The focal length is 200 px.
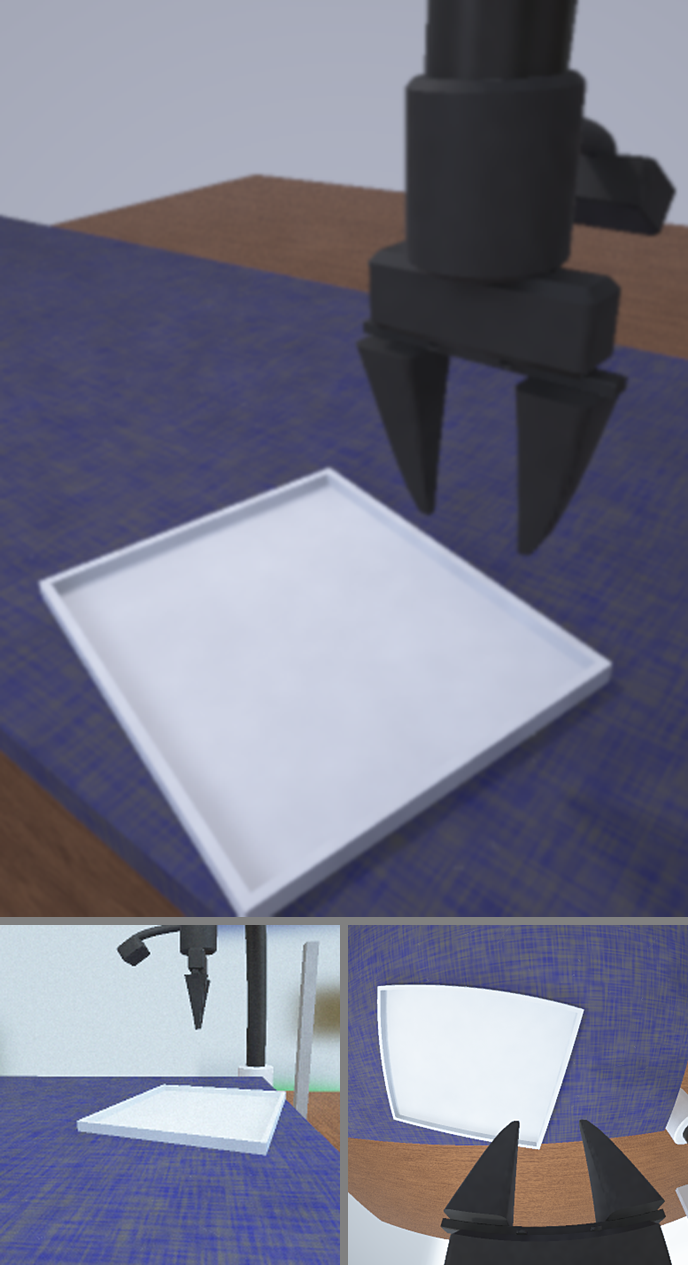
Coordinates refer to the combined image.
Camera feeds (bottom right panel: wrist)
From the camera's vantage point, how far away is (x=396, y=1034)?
241mm

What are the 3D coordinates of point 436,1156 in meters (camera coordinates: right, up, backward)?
(-0.799, -0.590, -1.727)

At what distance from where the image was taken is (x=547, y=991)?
0.21 meters

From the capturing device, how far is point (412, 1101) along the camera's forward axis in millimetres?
302

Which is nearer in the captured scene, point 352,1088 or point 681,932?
point 681,932

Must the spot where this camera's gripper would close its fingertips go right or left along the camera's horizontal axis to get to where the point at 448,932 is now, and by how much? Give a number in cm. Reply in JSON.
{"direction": "left", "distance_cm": 11.3}

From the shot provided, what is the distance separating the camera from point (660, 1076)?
0.25 metres

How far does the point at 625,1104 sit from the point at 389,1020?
38.4 cm

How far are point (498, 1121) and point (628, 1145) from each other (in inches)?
63.34

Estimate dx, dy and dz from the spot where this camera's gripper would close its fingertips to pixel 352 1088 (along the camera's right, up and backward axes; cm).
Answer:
(-36.9, 3.4, -15.2)

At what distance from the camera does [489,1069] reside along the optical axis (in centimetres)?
26.3

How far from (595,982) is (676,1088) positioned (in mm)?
227

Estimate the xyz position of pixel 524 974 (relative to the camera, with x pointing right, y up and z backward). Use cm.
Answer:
(0.6, 13.9, -19.7)

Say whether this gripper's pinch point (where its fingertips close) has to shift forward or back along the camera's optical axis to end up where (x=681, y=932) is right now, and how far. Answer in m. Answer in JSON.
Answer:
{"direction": "back", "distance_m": 0.024}

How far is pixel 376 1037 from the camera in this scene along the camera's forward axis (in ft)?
0.81

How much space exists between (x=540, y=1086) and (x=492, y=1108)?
81 millimetres

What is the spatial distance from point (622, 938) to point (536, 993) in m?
0.13

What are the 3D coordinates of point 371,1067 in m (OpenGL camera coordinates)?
(-0.257, 0.048, -0.275)

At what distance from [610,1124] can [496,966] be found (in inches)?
11.56

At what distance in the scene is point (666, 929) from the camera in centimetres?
13.3

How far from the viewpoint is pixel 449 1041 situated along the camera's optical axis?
244 mm

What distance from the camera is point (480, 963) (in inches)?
7.55
